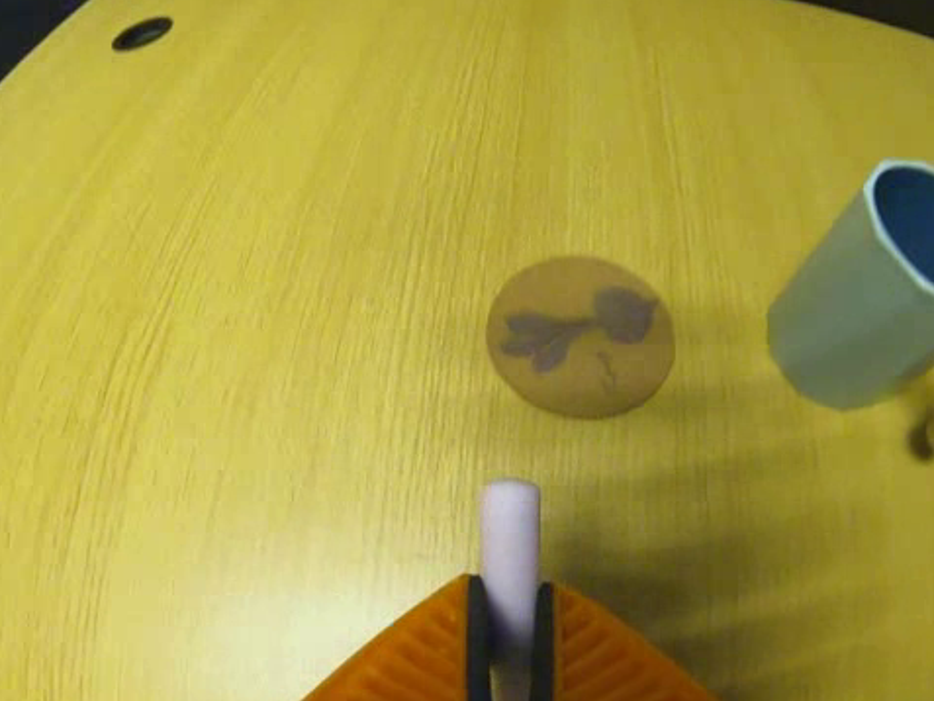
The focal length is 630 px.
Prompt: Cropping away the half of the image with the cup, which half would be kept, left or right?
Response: left

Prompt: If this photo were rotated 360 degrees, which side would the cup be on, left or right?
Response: right

